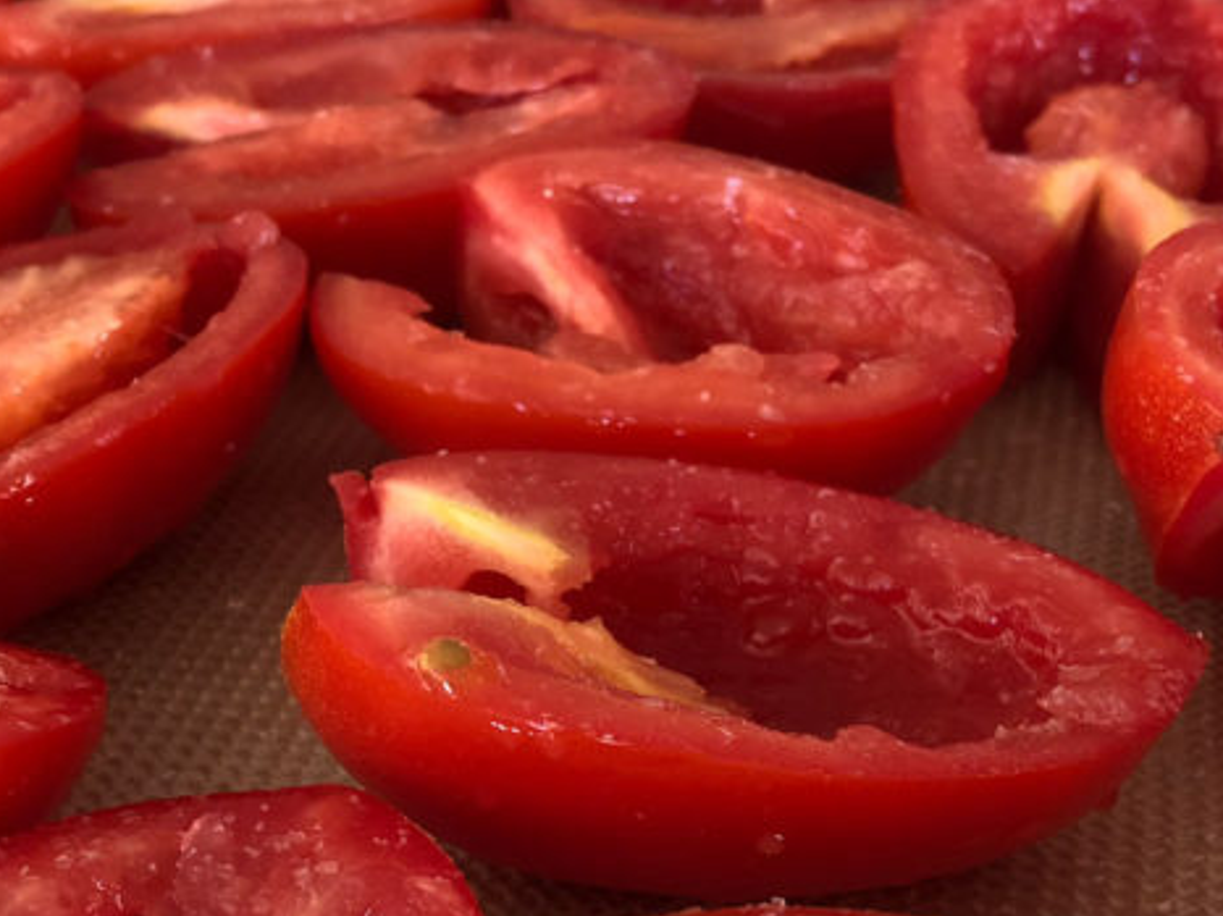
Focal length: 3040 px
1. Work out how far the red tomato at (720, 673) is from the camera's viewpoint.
25.9cm
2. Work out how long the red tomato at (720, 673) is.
7.2cm
